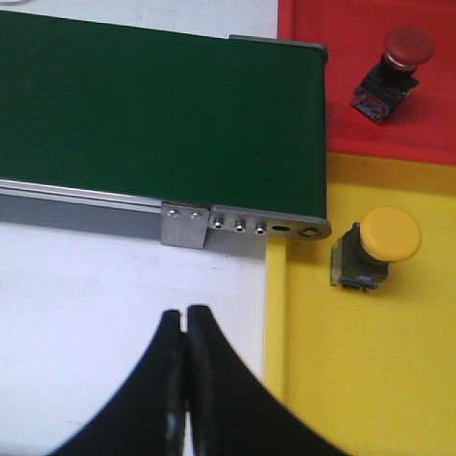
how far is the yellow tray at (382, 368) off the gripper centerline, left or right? 137 mm to the right
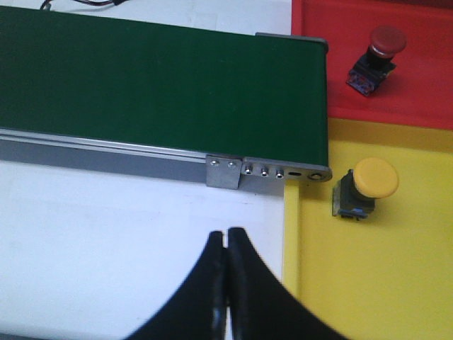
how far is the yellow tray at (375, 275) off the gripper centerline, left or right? 140 mm to the right
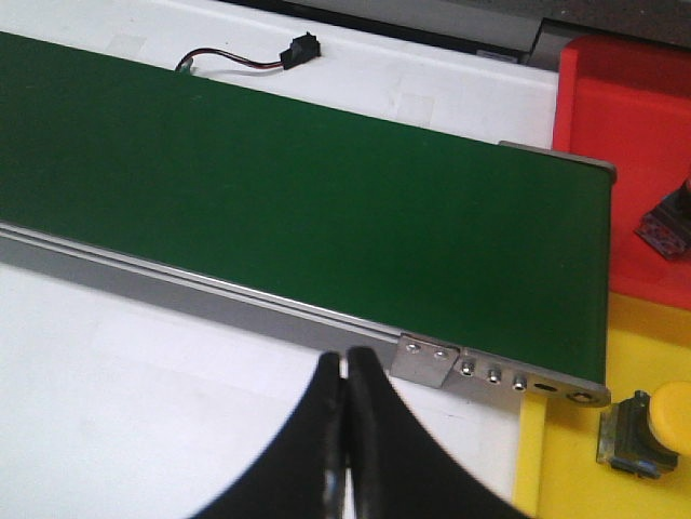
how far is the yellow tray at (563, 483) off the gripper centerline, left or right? 127 mm to the right
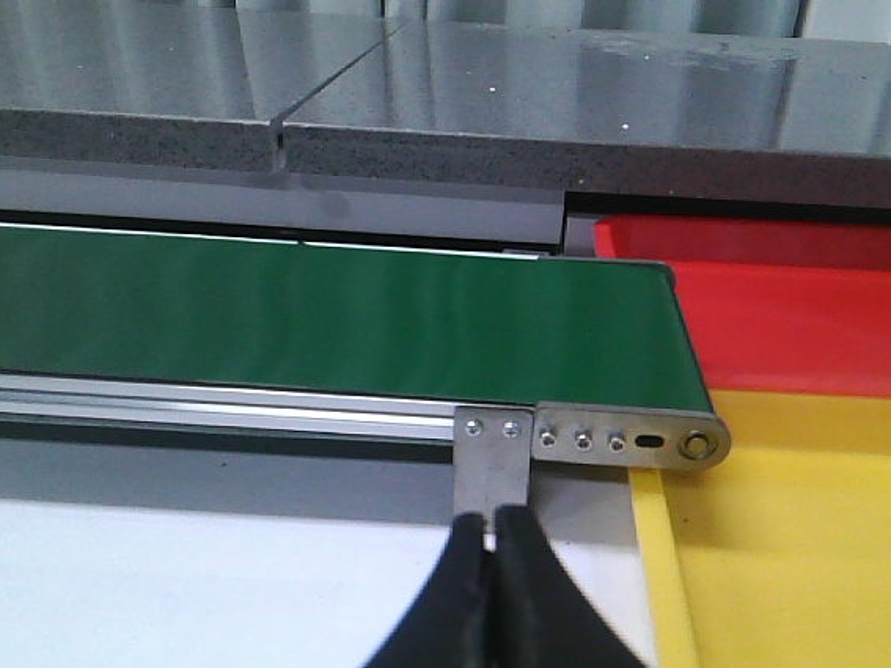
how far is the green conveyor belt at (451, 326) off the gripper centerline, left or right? 22 mm to the left
